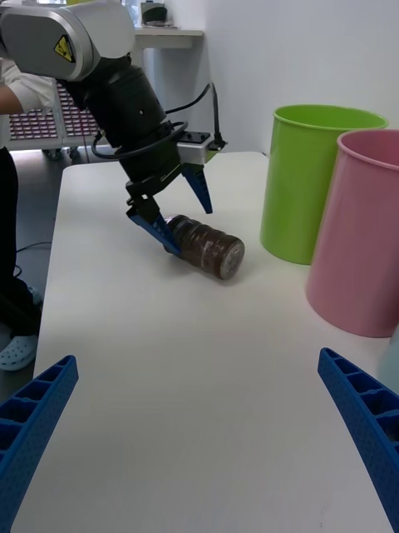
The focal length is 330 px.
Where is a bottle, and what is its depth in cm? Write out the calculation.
Location: (207, 248)
Opposite edges: (173, 235), (240, 263)
Span in pixels = sqrt((240 - 173)^2 + (263 - 235)^2) = 73 px
Real span: about 10.5 cm
Distance from the camera = focal length * real span / span in pixels = 330 * 10.5 / 73 = 47.5 cm
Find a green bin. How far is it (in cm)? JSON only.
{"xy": [303, 151], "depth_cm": 42.8}
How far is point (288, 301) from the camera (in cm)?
45.0
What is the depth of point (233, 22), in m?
1.05
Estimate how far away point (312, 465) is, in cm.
28.2
